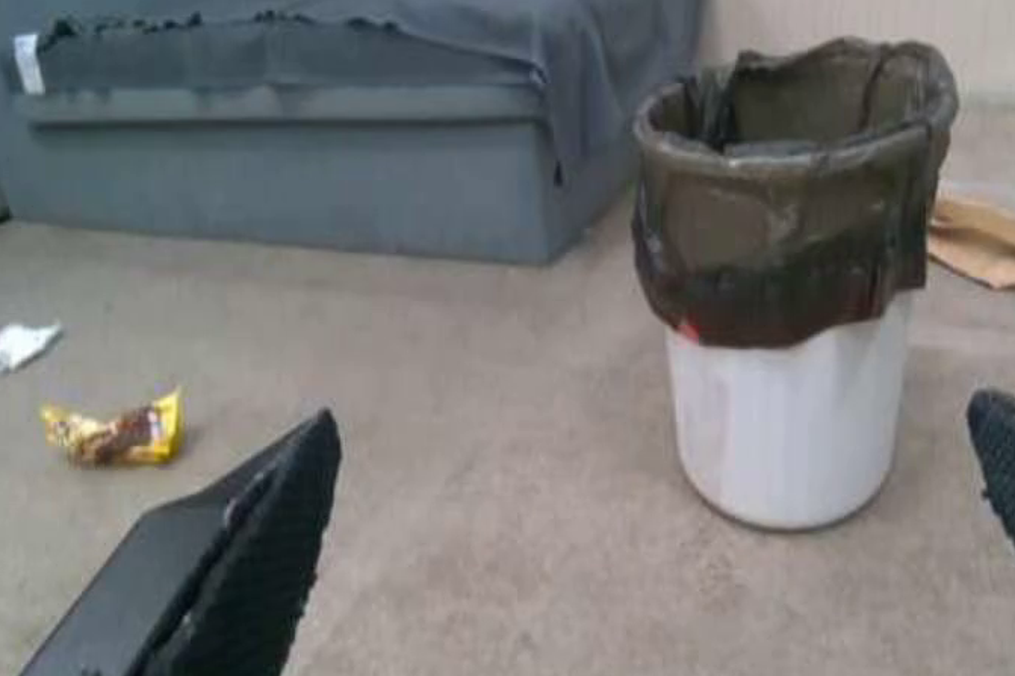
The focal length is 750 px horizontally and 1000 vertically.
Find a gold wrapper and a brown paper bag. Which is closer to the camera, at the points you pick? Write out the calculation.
Gold wrapper: at (115, 431), depth ≈ 81.6 cm
Brown paper bag: at (991, 242), depth ≈ 97.9 cm
Depths: 81.6 < 97.9
Closer to the camera: gold wrapper
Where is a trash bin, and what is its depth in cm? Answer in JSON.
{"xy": [787, 297], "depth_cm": 54.9}
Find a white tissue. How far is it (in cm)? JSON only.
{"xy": [11, 353], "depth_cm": 108.7}
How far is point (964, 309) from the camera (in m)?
0.892
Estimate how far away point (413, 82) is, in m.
1.064
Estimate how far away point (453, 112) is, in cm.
106.1
